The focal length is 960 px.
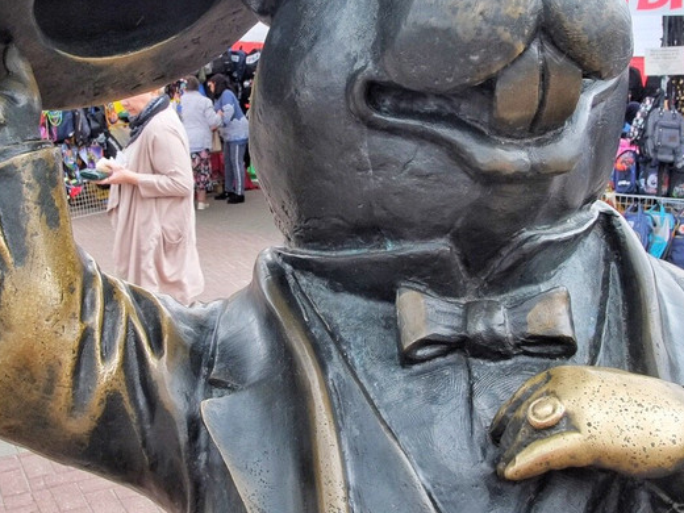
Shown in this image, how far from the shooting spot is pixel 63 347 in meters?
1.28

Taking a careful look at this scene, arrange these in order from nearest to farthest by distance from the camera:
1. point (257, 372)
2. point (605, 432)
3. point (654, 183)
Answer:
point (605, 432), point (257, 372), point (654, 183)

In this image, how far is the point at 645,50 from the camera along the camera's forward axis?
29.0 feet

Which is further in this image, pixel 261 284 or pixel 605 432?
pixel 261 284

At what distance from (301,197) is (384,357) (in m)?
0.25

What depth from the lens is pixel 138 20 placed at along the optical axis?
1494 mm

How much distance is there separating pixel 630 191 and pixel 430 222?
318 inches

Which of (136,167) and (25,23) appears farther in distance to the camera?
(136,167)

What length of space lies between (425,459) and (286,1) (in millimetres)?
663

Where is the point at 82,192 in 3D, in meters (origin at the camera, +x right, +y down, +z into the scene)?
(-3.07, -0.76, 11.33)

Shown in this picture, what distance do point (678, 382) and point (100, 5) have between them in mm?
1002

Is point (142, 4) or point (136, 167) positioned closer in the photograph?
point (142, 4)

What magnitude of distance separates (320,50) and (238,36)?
408 millimetres

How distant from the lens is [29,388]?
4.18 ft

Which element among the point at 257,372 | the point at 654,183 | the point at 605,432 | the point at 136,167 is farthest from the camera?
the point at 654,183

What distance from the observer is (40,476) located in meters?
4.77

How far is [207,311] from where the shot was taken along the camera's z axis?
5.17ft

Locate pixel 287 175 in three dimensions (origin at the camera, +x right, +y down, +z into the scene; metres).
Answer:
(-0.08, -0.12, 1.36)

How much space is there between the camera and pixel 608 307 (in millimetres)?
1373

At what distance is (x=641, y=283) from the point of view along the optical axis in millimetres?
1348

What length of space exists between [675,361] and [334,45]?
632 millimetres

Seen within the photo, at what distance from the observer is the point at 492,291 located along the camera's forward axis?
1.34m

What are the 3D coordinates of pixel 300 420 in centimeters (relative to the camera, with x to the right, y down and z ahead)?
(-5, 21, 127)
